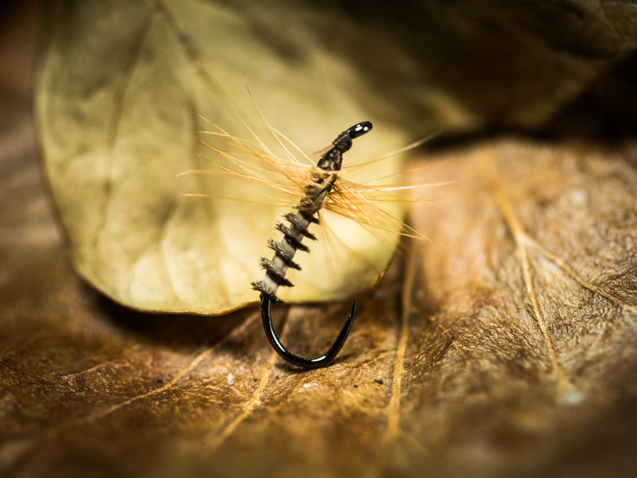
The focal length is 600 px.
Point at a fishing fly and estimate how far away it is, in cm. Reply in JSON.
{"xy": [311, 209], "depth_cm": 3.6}
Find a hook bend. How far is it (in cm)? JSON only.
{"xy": [296, 357], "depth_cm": 3.5}
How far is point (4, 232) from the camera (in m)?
0.047
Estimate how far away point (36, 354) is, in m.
0.037
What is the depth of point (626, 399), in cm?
2.7
